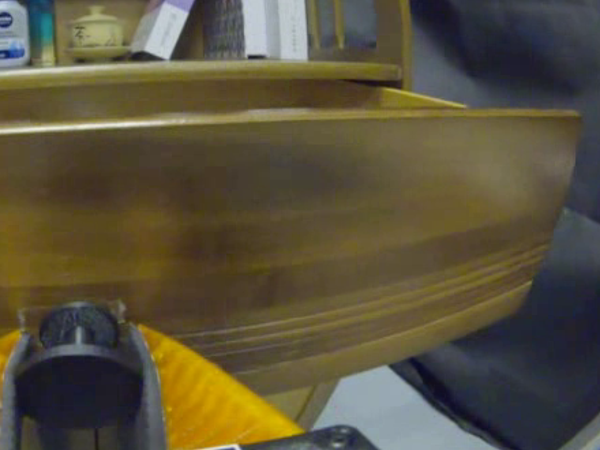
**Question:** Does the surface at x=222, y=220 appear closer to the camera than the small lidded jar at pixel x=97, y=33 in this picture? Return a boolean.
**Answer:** true

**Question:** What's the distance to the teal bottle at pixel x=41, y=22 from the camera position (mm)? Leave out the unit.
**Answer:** 436

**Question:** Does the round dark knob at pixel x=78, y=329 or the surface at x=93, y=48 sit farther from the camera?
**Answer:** surface at x=93, y=48

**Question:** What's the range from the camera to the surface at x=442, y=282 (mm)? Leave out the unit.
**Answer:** 221

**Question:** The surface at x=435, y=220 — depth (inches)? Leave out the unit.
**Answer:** 7.8

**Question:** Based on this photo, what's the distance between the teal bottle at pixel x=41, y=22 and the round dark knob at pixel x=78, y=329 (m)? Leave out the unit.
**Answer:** 0.532

